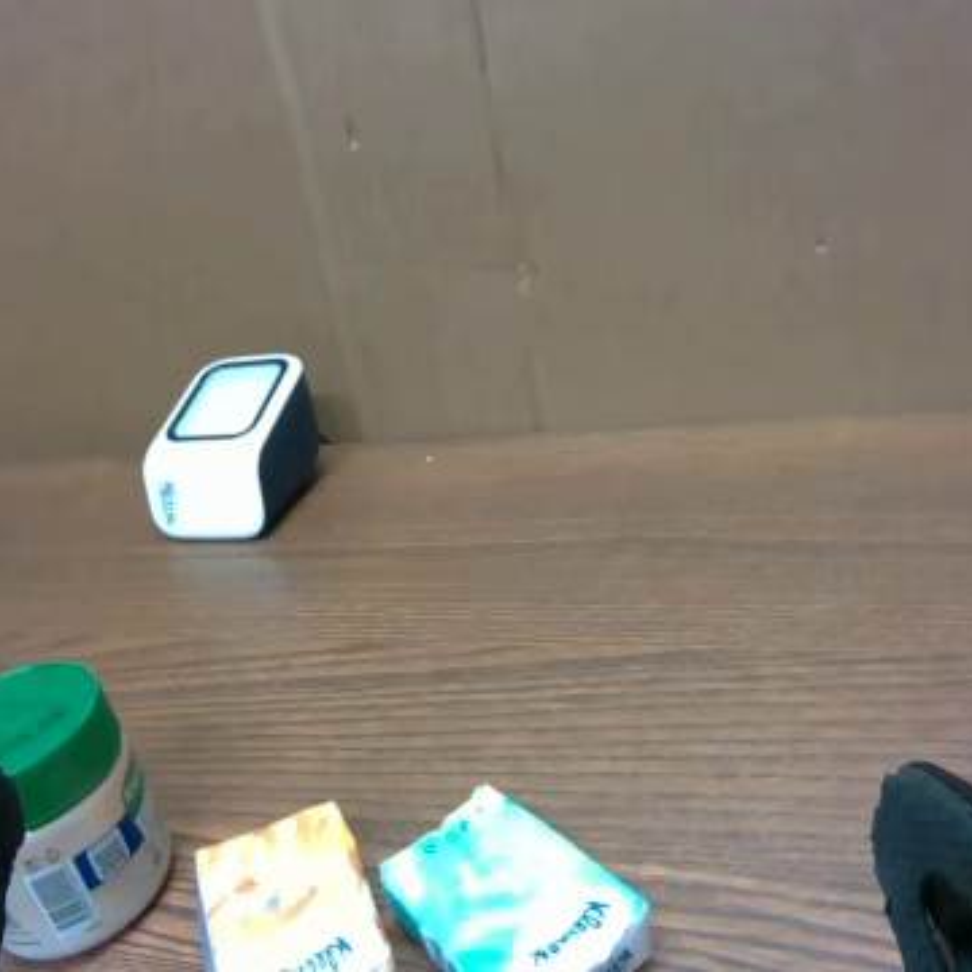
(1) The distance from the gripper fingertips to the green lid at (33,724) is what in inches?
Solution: 9.9
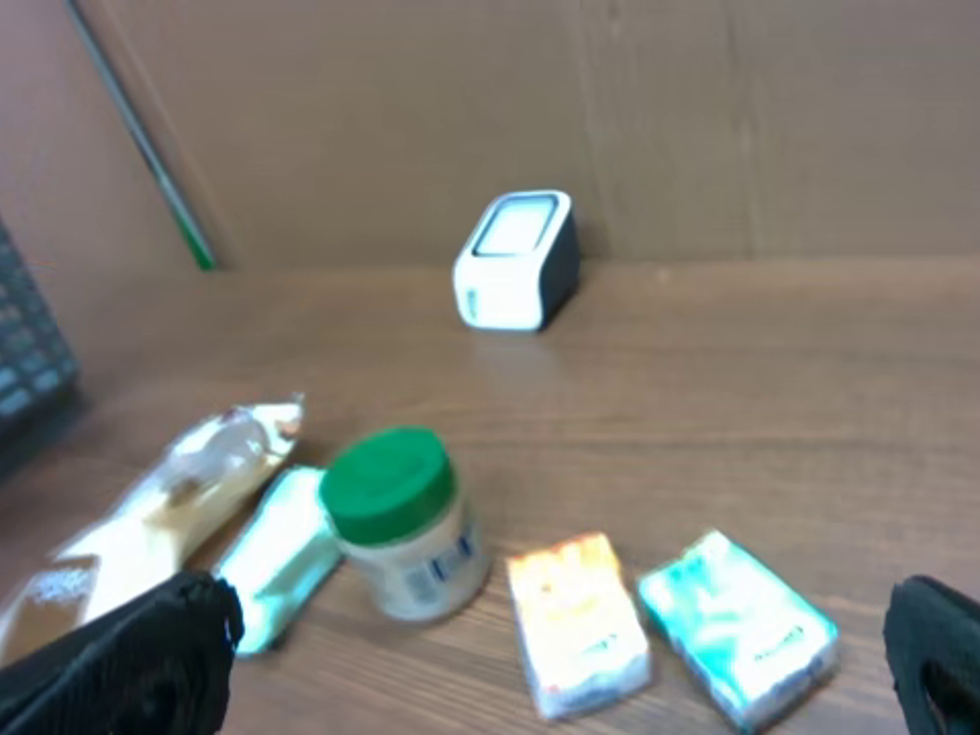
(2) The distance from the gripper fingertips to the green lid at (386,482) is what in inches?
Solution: 9.6
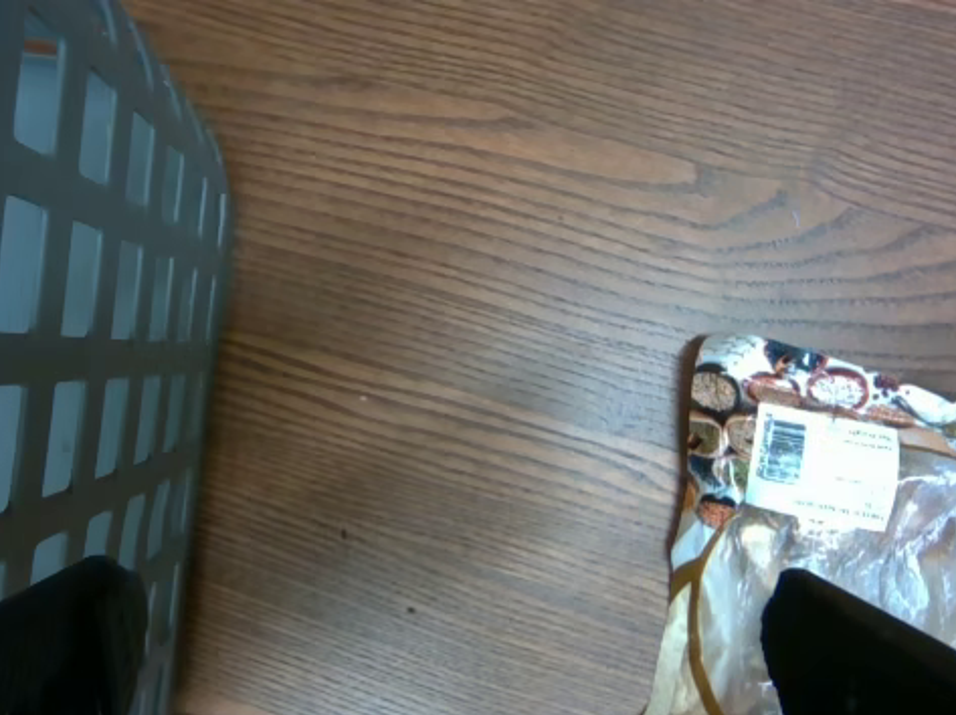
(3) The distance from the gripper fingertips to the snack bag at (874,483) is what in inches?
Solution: 8.6
